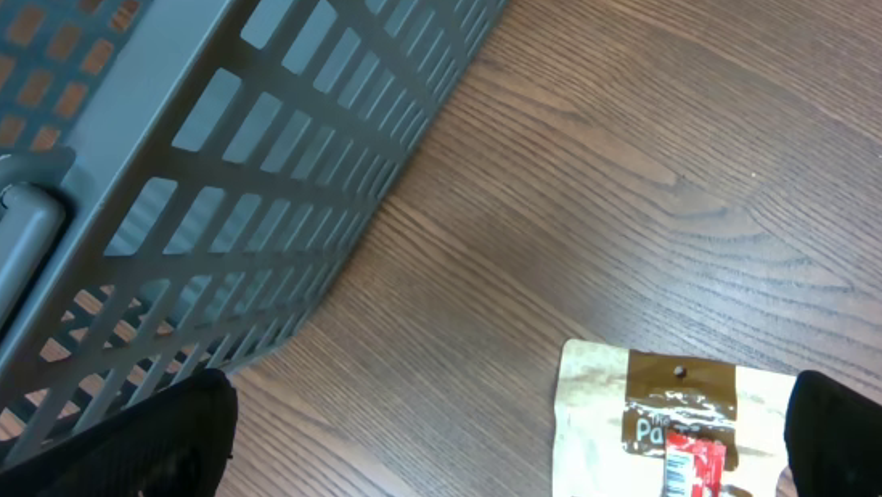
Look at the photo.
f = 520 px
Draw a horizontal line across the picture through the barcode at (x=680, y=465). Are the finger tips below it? no
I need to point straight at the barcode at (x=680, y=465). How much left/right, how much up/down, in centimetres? right 10.6 centimetres; down 20.0 centimetres
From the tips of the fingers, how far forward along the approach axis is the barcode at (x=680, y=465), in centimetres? about 14.4 centimetres
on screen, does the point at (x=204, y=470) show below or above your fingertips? below
